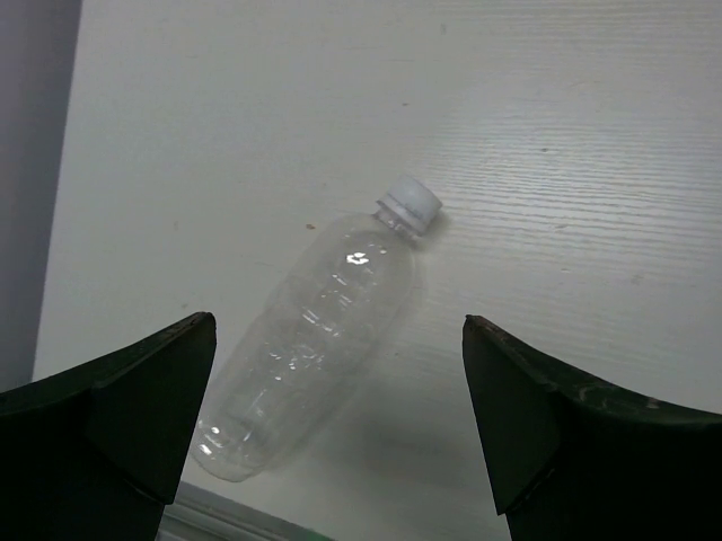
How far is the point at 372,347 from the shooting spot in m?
0.291

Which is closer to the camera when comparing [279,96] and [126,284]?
[279,96]

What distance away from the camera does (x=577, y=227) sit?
0.252 meters

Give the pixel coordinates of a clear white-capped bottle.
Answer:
[322,339]

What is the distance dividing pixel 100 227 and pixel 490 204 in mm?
314

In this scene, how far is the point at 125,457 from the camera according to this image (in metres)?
0.094

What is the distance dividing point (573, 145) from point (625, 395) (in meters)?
0.213

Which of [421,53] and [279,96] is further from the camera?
[279,96]

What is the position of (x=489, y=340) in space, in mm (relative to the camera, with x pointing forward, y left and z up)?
(119, -37, -18)

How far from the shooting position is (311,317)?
0.305 meters

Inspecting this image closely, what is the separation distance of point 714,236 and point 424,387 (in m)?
0.178

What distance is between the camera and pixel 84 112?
15.02 inches

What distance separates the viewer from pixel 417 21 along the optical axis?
285mm

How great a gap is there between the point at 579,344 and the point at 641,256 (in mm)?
59

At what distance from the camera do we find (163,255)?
34.9 centimetres

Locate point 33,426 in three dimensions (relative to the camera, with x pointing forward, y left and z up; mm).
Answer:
(68, 49, -23)

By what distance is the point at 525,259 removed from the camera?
0.857 ft

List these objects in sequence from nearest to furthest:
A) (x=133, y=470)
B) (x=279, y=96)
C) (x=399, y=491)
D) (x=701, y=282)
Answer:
1. (x=133, y=470)
2. (x=701, y=282)
3. (x=399, y=491)
4. (x=279, y=96)
